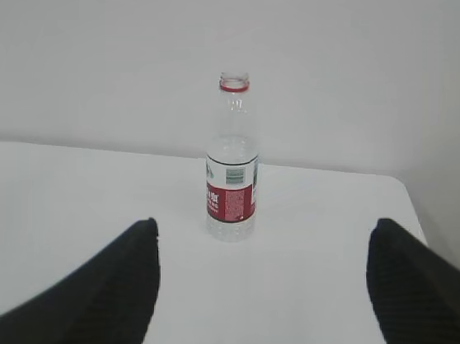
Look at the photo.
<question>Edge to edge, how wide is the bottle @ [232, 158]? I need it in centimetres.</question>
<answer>5.6 cm</answer>
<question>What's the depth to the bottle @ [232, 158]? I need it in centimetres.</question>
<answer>44.4 cm</answer>
